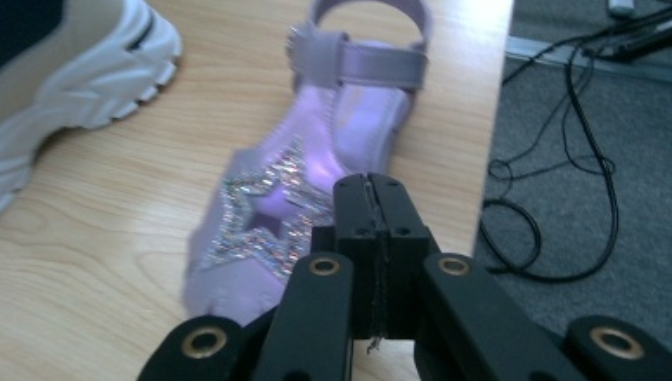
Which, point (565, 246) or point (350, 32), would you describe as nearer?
point (350, 32)

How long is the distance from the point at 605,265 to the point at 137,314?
2.934 ft

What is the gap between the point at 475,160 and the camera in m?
0.186

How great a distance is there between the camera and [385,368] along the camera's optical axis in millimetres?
137

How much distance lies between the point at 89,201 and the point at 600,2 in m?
1.599

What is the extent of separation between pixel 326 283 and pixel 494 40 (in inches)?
8.83

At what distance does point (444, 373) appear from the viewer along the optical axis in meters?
0.066

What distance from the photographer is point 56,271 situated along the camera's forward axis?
0.541 ft

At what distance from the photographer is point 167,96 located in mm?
221

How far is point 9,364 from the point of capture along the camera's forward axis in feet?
0.477

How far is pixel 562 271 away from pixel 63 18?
882mm

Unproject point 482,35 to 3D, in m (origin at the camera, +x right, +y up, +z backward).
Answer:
(0.093, 0.099, -0.237)

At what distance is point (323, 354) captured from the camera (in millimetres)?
52

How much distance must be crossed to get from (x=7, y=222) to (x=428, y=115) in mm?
217

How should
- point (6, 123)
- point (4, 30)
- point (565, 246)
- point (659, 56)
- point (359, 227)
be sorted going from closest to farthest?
point (359, 227), point (4, 30), point (6, 123), point (565, 246), point (659, 56)

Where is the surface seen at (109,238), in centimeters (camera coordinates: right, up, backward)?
(-10.4, -2.2, -17.2)

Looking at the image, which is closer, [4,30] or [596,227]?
[4,30]

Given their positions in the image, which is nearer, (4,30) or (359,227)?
(359,227)

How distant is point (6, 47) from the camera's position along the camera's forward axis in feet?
0.513

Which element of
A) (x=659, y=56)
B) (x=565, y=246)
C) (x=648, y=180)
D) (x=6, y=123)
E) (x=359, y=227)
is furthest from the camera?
(x=659, y=56)

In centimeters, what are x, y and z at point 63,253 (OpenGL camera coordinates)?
(-12.4, -2.9, -16.9)

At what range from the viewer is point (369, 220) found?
8.6cm

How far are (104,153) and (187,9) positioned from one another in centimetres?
13.5
